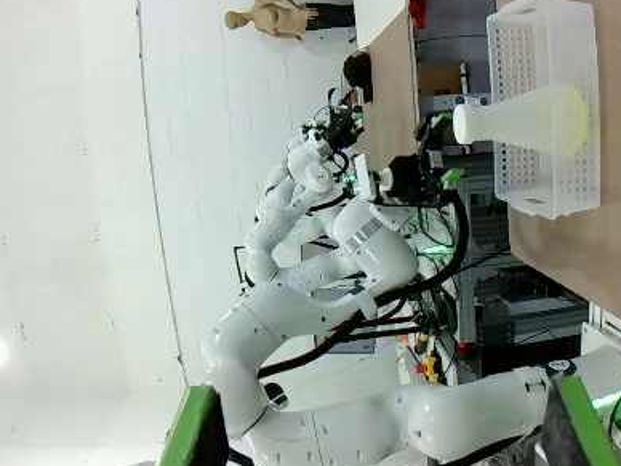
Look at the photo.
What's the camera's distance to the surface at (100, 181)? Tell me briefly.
The distance between the lens and the surface at (100, 181) is 4747 mm.
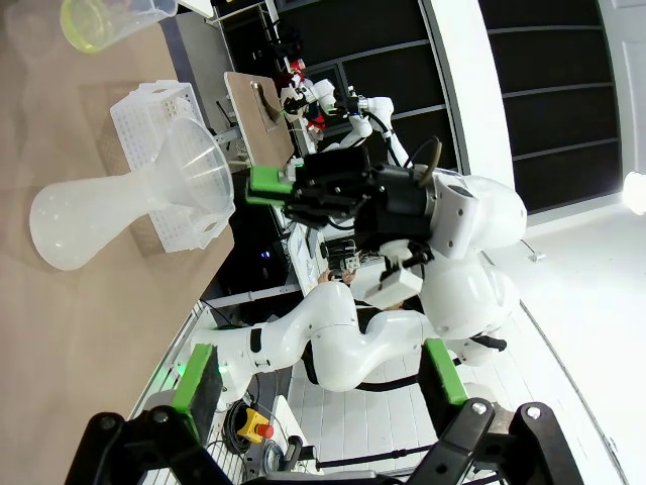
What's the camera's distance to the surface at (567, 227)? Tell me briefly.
The distance between the lens and the surface at (567, 227) is 4313 mm.
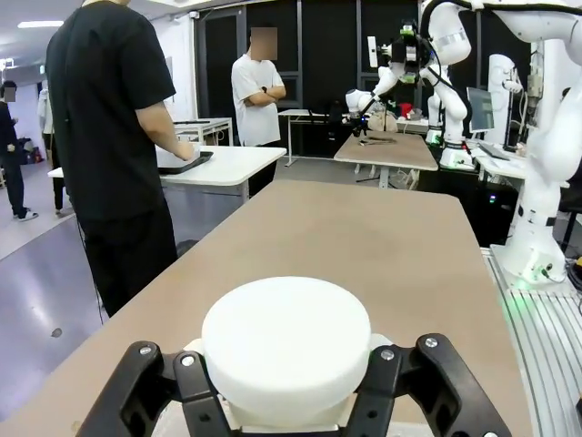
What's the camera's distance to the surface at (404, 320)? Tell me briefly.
The distance between the lens and the surface at (404, 320) is 446 mm.
